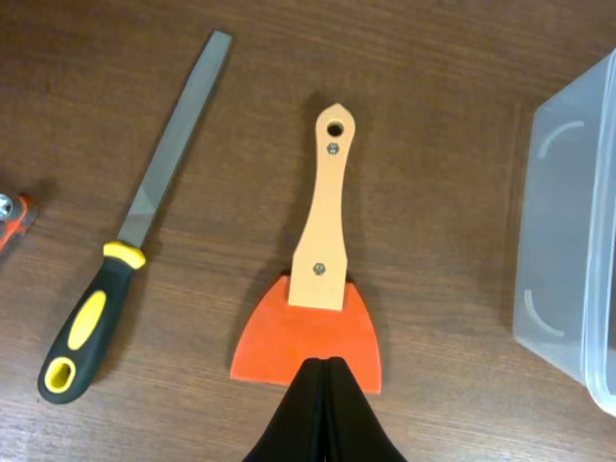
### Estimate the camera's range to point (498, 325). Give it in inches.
Approximately 10.8 inches.

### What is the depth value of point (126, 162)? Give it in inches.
Point (126, 162) sits about 11.0 inches away.

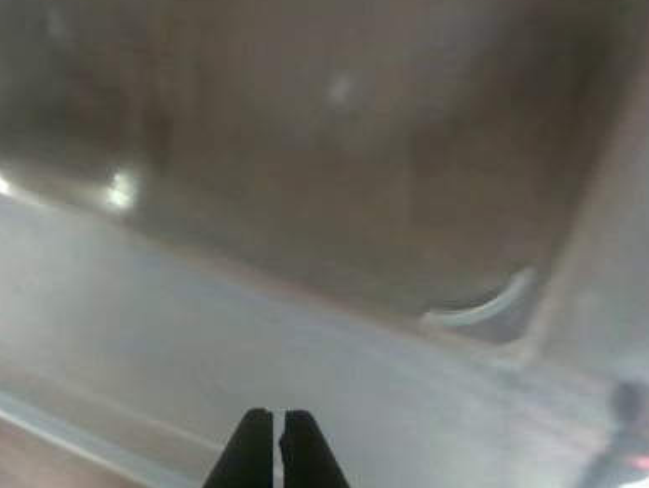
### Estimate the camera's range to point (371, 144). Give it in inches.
Approximately 7.6 inches.

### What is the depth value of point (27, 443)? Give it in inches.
Point (27, 443) sits about 11.7 inches away.

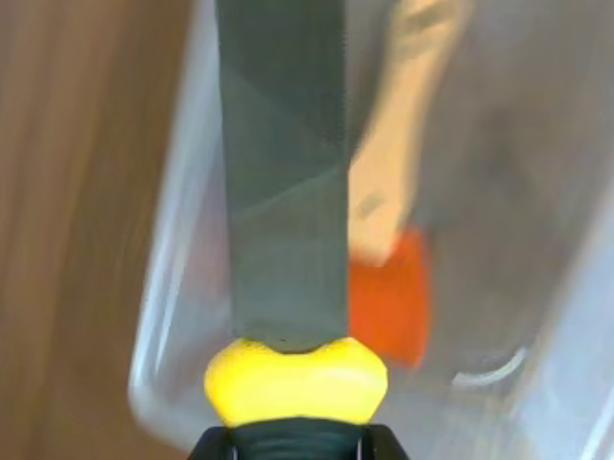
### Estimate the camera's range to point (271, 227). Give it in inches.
Approximately 3.4 inches.

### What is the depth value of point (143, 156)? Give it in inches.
Point (143, 156) sits about 13.2 inches away.

